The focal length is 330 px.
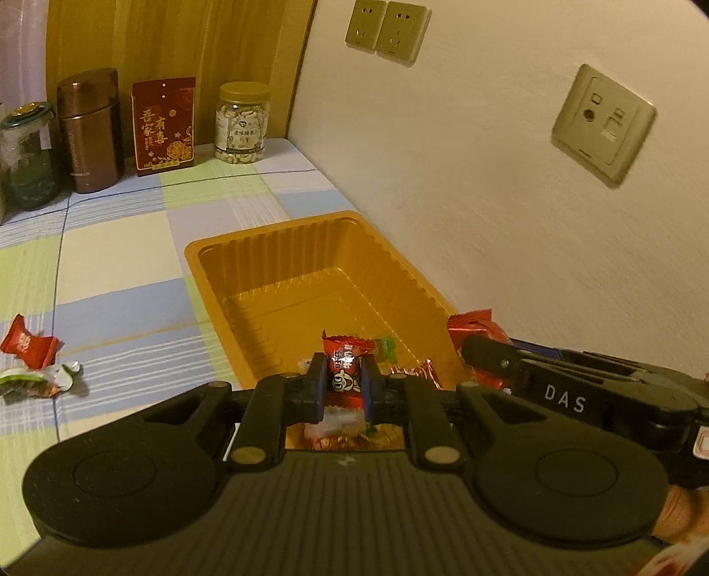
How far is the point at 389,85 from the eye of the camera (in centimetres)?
41.3

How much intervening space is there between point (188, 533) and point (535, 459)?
0.066 m

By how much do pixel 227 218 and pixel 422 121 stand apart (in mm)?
295

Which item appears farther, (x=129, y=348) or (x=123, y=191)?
(x=123, y=191)

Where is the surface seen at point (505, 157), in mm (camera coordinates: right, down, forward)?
(170, -130, 306)

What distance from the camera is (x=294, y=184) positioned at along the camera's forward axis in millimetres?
548

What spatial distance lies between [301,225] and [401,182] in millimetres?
170

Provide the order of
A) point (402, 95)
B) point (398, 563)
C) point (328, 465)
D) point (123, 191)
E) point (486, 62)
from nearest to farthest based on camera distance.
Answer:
point (398, 563), point (328, 465), point (486, 62), point (402, 95), point (123, 191)

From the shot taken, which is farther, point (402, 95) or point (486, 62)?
point (402, 95)

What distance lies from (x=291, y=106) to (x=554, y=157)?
0.559m

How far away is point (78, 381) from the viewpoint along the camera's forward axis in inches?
8.97

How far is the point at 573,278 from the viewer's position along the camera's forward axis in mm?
272

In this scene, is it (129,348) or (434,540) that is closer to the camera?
(434,540)

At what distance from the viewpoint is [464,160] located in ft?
1.152

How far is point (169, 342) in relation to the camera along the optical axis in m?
0.290

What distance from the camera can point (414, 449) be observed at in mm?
63

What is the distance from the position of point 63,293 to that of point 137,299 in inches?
4.22

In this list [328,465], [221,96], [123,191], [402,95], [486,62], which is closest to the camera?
[328,465]

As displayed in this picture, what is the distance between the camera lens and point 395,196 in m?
0.462

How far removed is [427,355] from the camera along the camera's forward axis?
337 mm

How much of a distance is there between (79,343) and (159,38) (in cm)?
49.7

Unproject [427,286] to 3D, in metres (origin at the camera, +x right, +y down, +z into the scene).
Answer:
(0.085, 0.007, 0.336)

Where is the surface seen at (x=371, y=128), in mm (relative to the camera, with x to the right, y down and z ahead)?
(40, -231, 467)
